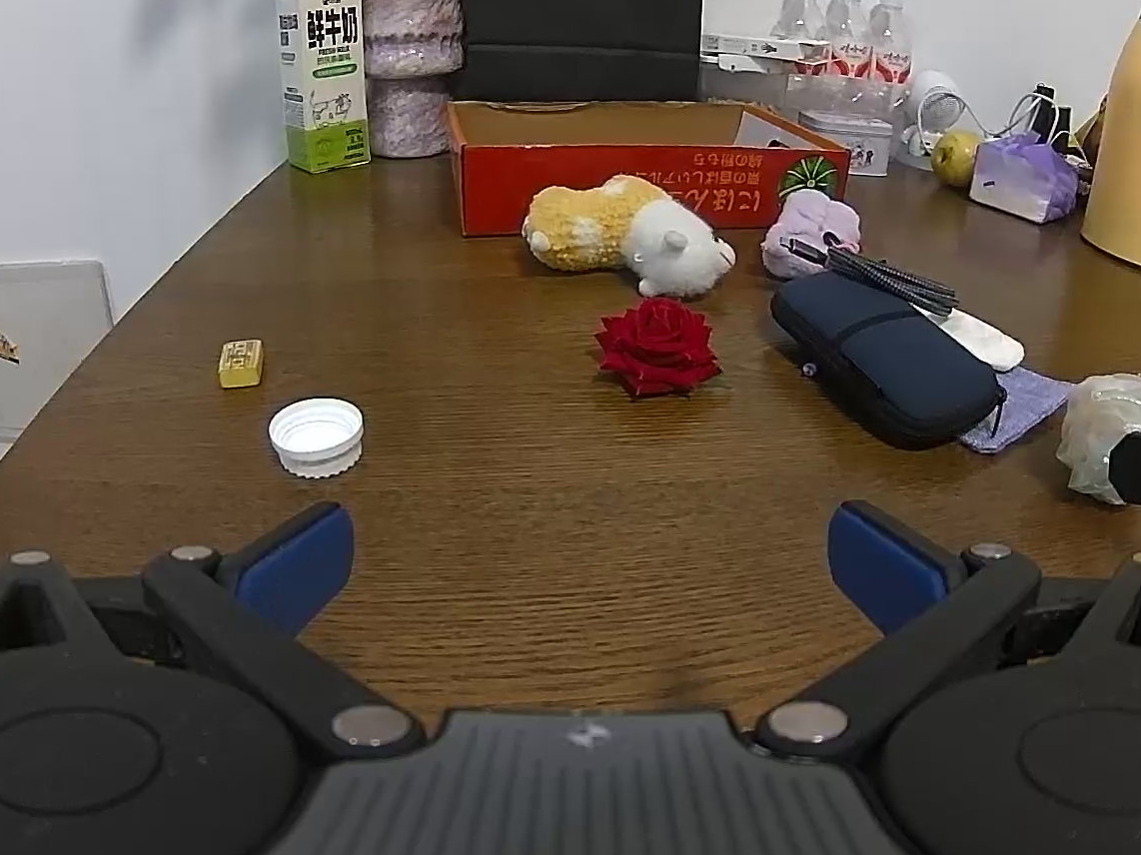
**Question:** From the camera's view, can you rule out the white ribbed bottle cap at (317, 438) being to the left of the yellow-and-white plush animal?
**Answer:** No.

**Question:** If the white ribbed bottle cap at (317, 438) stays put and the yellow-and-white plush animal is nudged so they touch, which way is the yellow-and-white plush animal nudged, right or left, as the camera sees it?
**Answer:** Left.

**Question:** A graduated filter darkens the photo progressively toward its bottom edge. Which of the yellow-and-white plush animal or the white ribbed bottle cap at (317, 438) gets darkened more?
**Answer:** The white ribbed bottle cap.

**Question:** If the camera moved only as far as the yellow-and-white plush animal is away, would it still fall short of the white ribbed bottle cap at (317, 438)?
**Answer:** No.

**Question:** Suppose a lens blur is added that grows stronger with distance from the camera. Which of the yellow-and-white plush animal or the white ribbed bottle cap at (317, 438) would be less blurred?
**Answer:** The white ribbed bottle cap.

